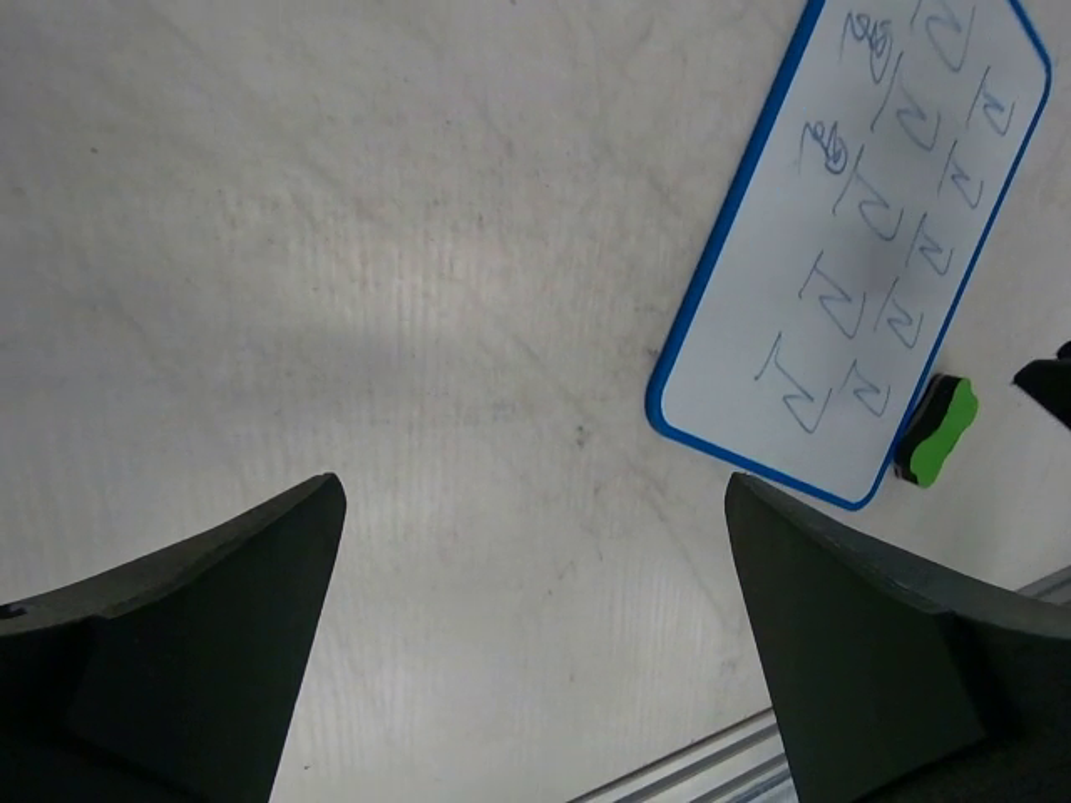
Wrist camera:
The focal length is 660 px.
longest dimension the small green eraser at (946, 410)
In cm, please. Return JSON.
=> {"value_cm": 7.2}
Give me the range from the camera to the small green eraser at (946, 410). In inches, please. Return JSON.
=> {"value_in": 15.6}
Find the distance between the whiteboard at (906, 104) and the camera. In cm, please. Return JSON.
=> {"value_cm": 33.6}
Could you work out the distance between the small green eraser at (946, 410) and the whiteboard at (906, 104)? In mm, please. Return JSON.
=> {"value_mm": 182}
